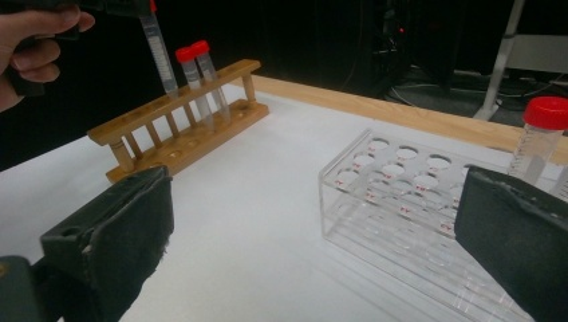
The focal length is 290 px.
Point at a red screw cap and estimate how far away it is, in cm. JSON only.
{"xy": [545, 116], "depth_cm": 15.0}
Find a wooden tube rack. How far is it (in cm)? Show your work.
Pixel: (174, 152)
Opposite edges: (173, 98), (200, 157)
Size in pixels = sqrt((200 - 173)^2 + (157 - 98)^2) = 65 px
Actual size ≈ 8.4 cm
Depth = focal length * actual size / size in pixels = 290 * 8.4 / 65 = 37.5 cm
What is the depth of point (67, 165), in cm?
42.7
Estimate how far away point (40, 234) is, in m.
0.32
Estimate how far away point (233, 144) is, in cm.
41.1
